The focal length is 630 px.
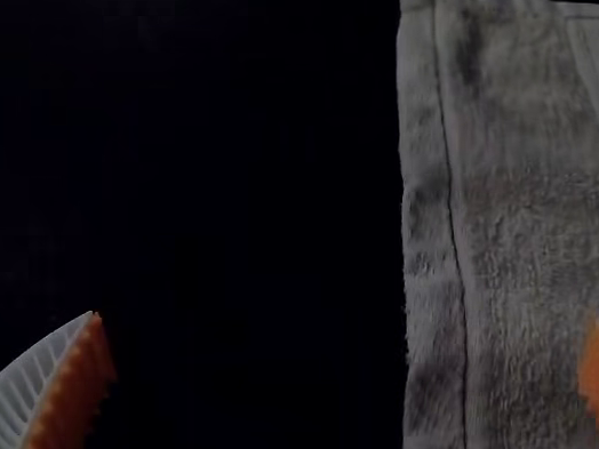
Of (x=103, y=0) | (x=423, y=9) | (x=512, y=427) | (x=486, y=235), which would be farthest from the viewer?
(x=103, y=0)

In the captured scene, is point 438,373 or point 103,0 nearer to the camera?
point 438,373

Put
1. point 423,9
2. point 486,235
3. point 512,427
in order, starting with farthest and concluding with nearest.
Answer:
point 423,9
point 486,235
point 512,427

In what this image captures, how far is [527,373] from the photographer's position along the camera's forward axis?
0.137m

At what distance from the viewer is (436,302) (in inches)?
5.96

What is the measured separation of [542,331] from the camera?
0.142m

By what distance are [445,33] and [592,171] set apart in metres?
0.071

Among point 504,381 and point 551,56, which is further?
point 551,56

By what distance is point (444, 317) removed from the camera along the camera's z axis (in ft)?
0.488

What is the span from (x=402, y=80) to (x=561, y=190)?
0.062 meters

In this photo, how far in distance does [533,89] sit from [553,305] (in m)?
0.073

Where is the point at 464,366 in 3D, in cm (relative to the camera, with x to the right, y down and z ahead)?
(3.8, 3.3, 14.1)

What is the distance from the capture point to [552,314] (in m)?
0.143

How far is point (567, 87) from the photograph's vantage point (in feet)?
0.593

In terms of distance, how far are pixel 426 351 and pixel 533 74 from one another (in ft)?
0.324

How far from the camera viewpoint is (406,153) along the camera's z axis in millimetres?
177

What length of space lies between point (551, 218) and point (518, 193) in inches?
0.46

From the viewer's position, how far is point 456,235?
0.524 ft

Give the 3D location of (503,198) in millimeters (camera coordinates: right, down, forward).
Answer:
(55, -7, 163)

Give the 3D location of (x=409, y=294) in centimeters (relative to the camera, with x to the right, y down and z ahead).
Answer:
(2.7, 1.7, 15.4)

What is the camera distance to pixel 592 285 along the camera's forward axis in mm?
145
